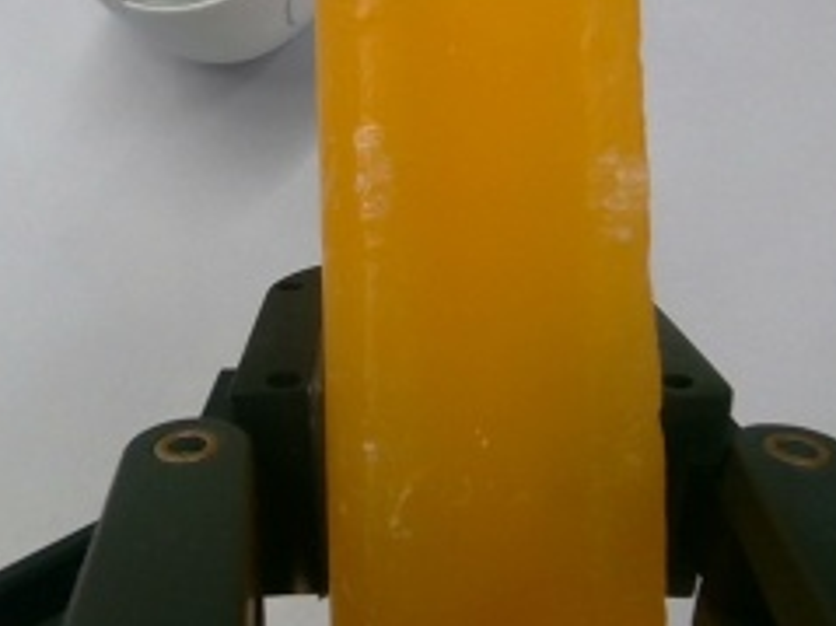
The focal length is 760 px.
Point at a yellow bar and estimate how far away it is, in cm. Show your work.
Position in the image: (494, 375)
Edge pixels: (325, 353), (657, 345)
Apparent size = √((657 − 325)² + (353 − 345)²) = 332 px
Real size ≈ 3.4 cm
Distance from the camera = focal length × real size / apparent size = 760 × 3.4 / 332 = 7.8 cm
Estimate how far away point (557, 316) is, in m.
0.076
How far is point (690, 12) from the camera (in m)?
0.250
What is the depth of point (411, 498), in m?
0.074
